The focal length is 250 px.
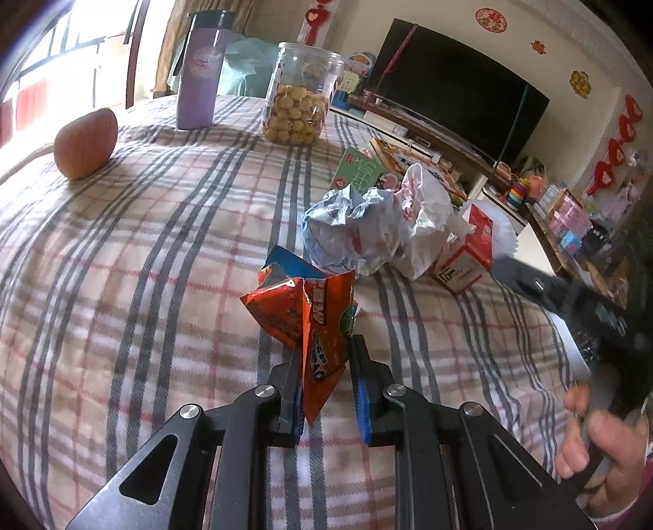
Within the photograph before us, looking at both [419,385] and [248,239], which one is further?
[248,239]

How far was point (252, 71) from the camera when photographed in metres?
1.169

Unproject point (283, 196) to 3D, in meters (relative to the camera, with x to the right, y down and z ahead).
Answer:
(-0.044, -0.079, 0.226)

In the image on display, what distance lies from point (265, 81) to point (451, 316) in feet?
5.950

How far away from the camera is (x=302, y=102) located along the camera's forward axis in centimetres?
27.5

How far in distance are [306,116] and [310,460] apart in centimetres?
36.6

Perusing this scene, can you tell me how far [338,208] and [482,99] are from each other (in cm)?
174.6

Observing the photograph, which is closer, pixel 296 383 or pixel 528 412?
pixel 296 383

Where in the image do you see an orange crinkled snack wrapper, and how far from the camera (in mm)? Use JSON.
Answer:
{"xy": [314, 326], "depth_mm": 91}

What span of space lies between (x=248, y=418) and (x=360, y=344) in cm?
5.8

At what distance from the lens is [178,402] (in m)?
0.096

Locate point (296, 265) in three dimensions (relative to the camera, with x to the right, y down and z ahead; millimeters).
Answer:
(-16, -7, 118)

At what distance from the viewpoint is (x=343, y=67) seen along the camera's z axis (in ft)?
0.852

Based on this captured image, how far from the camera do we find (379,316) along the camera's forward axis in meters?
0.165

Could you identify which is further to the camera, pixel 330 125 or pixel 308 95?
pixel 330 125

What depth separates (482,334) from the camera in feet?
0.603

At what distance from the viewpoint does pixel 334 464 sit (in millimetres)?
99

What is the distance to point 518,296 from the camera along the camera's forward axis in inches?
9.05
